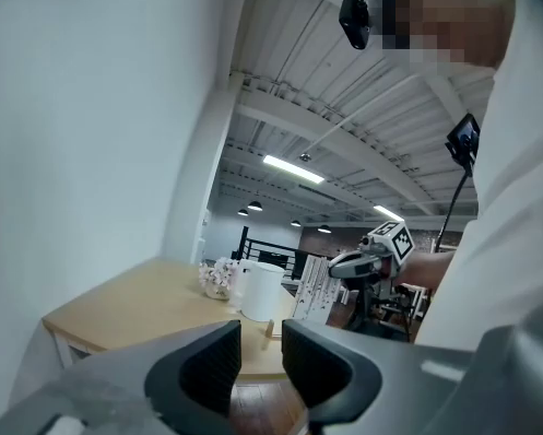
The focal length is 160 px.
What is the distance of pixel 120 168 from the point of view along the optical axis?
48.8 cm

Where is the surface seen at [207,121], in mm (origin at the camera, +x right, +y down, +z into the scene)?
(-628, -985, 1497)

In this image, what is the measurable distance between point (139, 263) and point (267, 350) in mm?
863

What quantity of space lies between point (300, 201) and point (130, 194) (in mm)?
4228

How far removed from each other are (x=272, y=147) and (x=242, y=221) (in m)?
2.078

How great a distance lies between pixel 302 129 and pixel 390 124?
1307mm

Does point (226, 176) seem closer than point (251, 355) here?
No

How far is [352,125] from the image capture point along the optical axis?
228.4 centimetres

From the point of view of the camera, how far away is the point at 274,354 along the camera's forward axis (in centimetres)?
39.1

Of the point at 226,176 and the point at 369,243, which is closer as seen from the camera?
the point at 369,243

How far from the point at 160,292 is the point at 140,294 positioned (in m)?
0.088

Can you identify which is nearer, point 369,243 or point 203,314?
point 369,243

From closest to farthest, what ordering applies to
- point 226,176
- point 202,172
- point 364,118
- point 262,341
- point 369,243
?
1. point 369,243
2. point 262,341
3. point 202,172
4. point 364,118
5. point 226,176

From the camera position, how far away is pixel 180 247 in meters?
1.328

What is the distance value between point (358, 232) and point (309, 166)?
251.4 centimetres

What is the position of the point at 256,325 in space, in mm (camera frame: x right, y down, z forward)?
(-51, 397, 534)

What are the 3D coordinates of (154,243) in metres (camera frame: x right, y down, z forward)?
(-0.844, 0.173, 1.015)

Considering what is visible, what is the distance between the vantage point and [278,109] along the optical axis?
2.031 meters

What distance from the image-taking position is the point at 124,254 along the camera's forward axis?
0.594 meters

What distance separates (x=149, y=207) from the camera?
0.827m

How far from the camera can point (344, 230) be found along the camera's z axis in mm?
4652

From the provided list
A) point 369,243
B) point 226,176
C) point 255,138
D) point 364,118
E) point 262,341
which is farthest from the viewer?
point 226,176

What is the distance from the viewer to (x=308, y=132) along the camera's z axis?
217.6 centimetres
